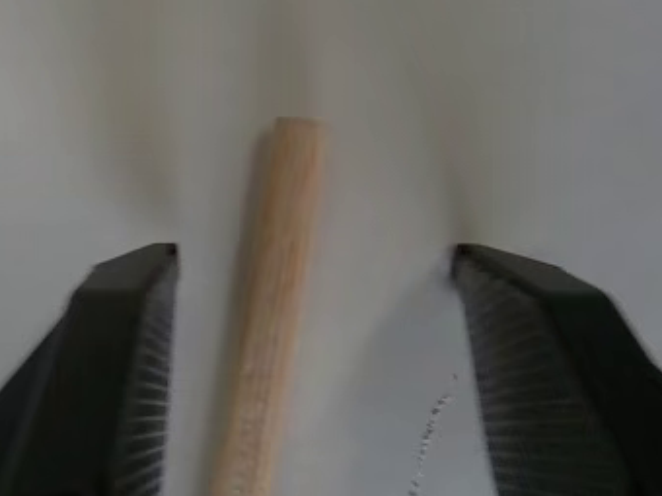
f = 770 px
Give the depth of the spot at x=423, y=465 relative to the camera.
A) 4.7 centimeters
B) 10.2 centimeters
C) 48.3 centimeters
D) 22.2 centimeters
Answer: B) 10.2 centimeters
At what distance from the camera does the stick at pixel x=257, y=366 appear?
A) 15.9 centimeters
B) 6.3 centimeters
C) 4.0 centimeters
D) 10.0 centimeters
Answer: D) 10.0 centimeters
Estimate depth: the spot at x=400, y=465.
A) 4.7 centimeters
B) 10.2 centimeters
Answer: B) 10.2 centimeters
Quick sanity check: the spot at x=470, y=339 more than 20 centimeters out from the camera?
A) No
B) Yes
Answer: A) No
